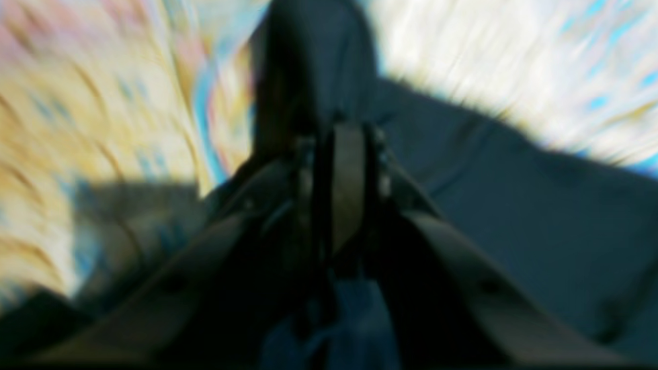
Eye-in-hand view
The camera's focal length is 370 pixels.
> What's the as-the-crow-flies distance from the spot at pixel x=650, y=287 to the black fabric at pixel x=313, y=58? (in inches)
Just about 7.9 inches.
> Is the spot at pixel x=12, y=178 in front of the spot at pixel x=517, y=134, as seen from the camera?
Yes
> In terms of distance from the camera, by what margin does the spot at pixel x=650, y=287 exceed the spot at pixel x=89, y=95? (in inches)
1.7 inches, approximately.
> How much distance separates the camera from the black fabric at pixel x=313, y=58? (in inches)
The depth is 5.4 inches.
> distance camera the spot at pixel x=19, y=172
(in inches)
Looks like 5.2 inches.
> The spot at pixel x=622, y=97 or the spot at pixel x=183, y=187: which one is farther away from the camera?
The spot at pixel x=622, y=97 is more distant.
